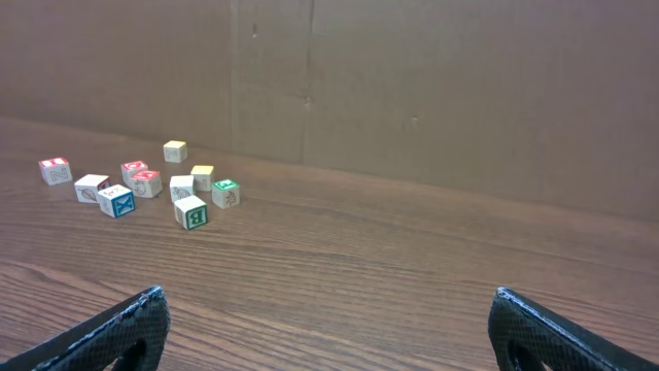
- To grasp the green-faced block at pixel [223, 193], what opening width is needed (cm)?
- roughly 3.7 centimetres
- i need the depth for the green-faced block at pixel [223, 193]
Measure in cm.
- That's 46.9 centimetres.
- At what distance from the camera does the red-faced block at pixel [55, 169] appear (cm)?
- 49.0 centimetres from the camera.
